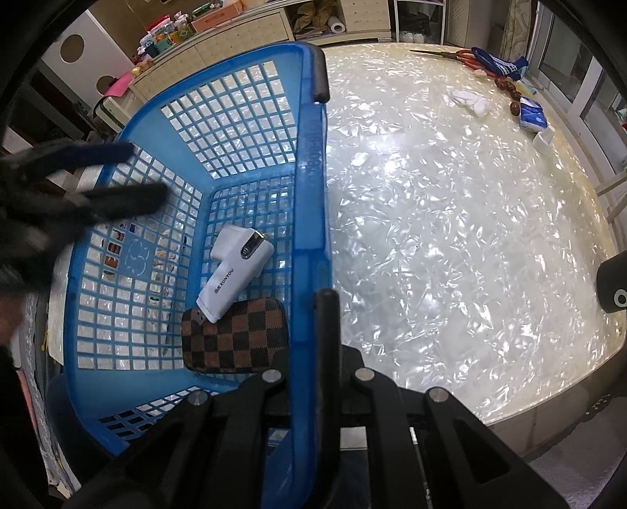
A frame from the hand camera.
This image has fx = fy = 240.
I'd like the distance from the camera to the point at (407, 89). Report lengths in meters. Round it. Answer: 0.26
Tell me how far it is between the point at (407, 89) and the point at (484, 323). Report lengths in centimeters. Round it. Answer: 32
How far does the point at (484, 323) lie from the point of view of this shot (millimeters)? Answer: 176
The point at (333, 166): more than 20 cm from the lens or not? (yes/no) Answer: Yes
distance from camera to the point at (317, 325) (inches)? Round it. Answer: 3
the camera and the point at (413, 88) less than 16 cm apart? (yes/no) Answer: No
